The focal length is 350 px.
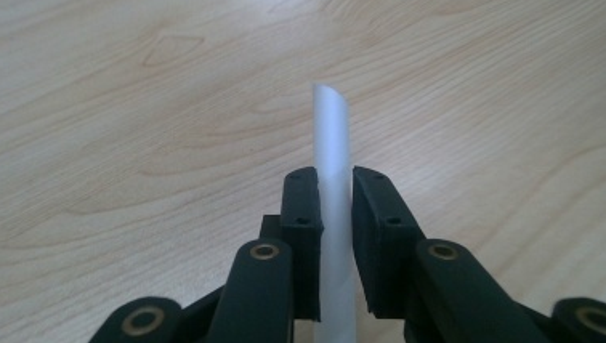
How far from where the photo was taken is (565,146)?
16.4 centimetres

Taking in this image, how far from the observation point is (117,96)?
15.9cm

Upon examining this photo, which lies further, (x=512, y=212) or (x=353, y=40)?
(x=353, y=40)

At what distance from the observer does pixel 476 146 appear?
0.160 metres

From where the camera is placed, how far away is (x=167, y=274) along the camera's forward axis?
129 millimetres

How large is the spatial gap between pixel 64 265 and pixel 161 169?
0.164 feet

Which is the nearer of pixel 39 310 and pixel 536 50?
pixel 39 310

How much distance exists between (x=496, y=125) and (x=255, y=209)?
11.9cm

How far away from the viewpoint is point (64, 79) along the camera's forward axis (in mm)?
161

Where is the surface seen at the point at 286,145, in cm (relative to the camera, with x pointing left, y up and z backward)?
(0.8, 1.2, -15.5)

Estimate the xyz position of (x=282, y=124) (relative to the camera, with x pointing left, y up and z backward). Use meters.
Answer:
(0.009, 0.021, -0.159)

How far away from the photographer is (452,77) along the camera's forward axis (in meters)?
0.176

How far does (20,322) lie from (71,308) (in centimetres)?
1.7

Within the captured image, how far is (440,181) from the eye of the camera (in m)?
0.152

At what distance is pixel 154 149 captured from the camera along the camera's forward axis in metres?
0.149

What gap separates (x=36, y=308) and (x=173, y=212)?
5.7 cm

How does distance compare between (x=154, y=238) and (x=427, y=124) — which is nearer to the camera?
(x=154, y=238)
